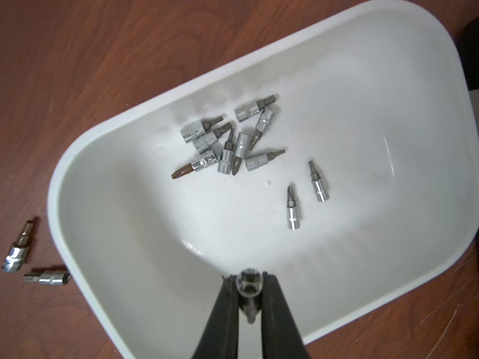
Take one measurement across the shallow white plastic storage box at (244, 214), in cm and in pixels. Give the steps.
Real size ≈ 25.0 cm
Edges: (80, 290), (472, 109)
Apparent size = √((472 - 80)² + (290 - 109)²) = 432 px
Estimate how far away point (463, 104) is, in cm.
13.5
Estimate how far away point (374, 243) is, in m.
0.186
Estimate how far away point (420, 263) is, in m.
0.156
